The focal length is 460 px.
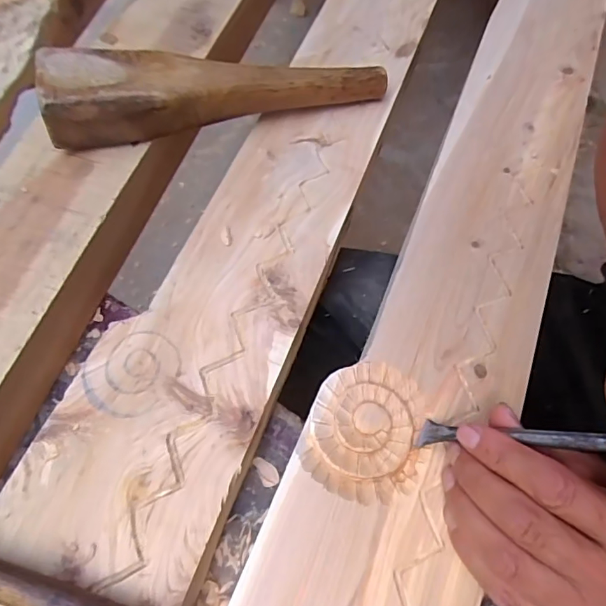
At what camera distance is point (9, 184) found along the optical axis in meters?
0.342

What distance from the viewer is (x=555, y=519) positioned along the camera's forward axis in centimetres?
21.0

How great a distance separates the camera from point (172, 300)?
31.5 centimetres

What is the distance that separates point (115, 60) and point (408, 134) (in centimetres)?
103.7

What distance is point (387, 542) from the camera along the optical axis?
24.9 centimetres

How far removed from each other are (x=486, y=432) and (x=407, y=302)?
0.355 ft

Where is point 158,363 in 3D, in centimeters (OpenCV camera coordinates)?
(-9.3, 3.9, 29.4)

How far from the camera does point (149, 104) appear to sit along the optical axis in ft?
1.102

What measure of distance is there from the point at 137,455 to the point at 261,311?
117 millimetres

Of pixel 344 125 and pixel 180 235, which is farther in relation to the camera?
pixel 180 235

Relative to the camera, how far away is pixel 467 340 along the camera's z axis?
0.309 m

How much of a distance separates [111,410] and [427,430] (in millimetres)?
190

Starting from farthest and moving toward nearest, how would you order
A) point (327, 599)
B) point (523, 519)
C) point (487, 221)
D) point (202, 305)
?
1. point (487, 221)
2. point (202, 305)
3. point (327, 599)
4. point (523, 519)

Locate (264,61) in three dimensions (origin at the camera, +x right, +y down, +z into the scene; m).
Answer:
(-0.125, -0.786, 1.491)

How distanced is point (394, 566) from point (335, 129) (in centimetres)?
33.2

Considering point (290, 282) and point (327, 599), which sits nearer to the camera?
point (327, 599)

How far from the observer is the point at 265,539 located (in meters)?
0.247

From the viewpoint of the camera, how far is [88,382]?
286 millimetres

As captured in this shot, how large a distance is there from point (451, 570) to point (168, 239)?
3.102ft

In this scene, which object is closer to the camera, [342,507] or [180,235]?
[342,507]

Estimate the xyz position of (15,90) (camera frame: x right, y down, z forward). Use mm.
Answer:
(-268, -199, 427)

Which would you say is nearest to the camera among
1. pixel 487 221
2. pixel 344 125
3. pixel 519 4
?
pixel 487 221

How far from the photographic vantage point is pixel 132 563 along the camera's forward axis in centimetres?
24.1
